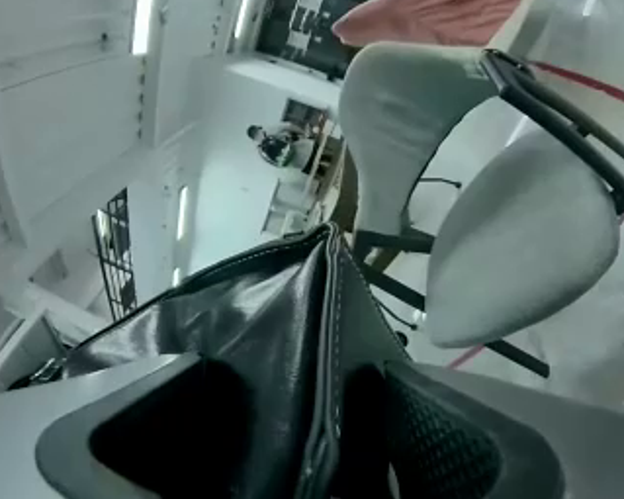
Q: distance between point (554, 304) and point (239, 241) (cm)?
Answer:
About 503.6 cm, straight-line.
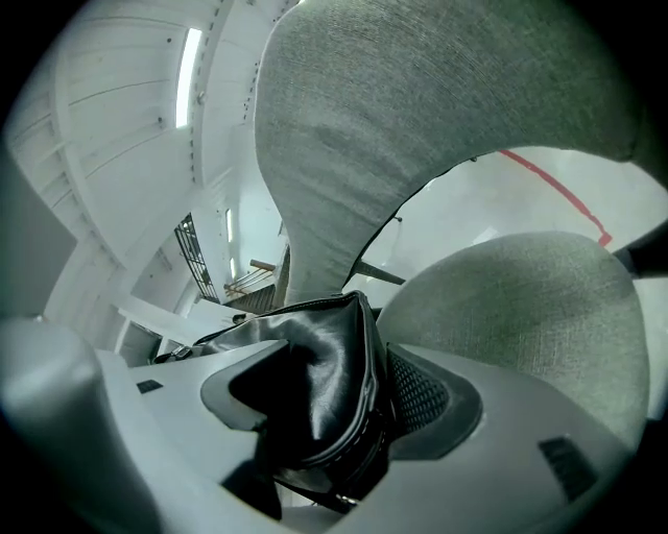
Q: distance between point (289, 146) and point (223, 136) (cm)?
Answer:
About 388.2 cm, straight-line.
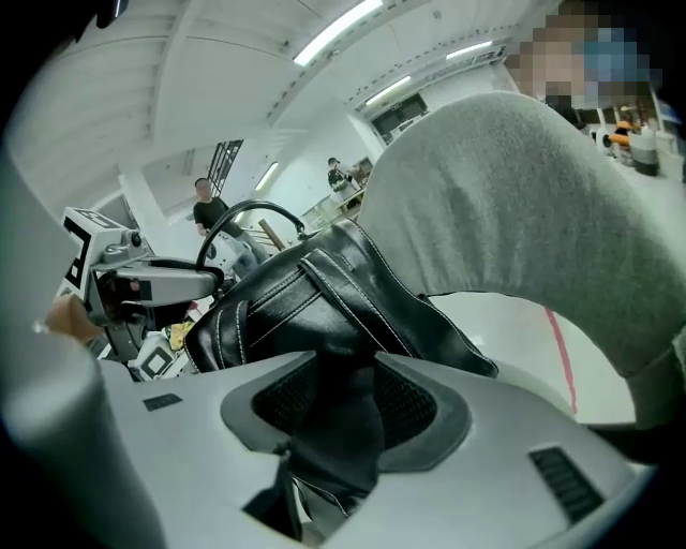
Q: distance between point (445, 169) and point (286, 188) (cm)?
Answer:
About 445.6 cm, straight-line.
